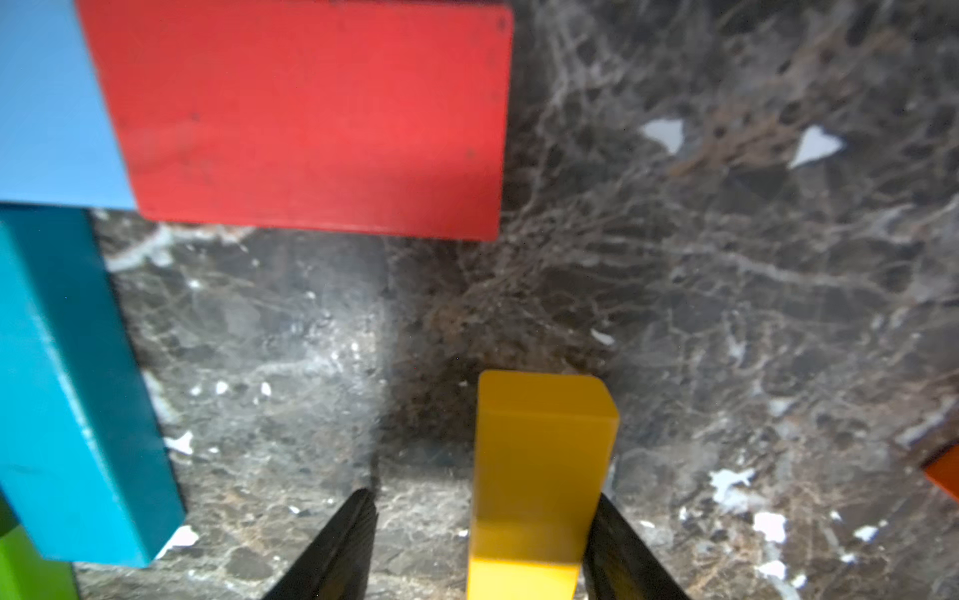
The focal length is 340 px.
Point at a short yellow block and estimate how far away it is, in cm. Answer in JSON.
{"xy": [540, 456], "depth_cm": 7.0}
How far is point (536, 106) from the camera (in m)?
0.060
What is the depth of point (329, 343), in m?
0.081
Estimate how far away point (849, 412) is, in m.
0.084
